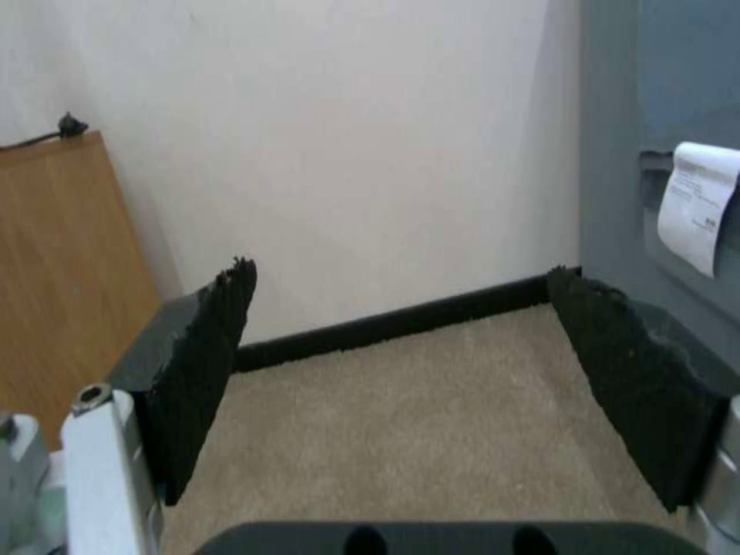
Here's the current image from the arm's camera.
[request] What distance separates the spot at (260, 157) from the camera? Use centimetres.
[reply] I'd say 71.8 centimetres.
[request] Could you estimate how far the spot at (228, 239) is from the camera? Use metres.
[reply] About 0.766 metres.
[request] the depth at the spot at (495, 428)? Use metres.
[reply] Its depth is about 0.588 metres.
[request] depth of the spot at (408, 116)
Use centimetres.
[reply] About 69.3 centimetres.
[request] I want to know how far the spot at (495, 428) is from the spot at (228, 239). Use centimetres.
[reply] About 57.0 centimetres apart.
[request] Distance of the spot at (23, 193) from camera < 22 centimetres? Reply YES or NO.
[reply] NO
